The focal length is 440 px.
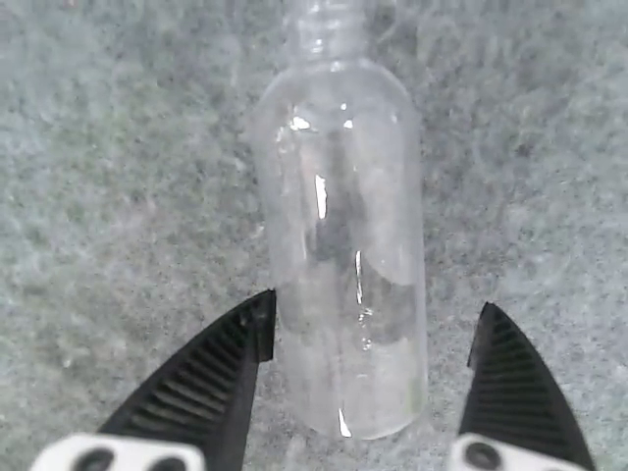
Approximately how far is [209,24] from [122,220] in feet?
0.208

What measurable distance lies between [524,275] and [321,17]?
0.355ft

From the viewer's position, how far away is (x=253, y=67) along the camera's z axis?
12.8 cm

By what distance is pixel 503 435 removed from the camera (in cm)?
8.1

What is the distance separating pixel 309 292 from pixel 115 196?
0.215ft

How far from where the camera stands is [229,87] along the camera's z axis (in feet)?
0.424

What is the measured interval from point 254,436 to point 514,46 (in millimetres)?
158

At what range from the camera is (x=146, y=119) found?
0.426 ft

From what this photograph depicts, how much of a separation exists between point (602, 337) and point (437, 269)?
0.238 ft

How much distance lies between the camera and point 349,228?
0.421 feet

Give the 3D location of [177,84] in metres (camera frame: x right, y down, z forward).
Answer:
(-0.038, -0.042, 0.128)

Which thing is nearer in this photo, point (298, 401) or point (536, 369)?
point (536, 369)

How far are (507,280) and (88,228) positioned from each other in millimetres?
139

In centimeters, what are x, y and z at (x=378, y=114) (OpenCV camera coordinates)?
(1.8, -3.2, 12.1)

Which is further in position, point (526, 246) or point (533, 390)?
point (526, 246)

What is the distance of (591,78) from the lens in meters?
0.138

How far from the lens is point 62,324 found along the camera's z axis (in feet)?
0.477

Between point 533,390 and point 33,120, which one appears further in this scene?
point 33,120

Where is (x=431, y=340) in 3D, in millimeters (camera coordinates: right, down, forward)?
(43, 38, 160)

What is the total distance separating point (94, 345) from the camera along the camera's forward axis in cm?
14.9

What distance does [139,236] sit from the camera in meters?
0.140
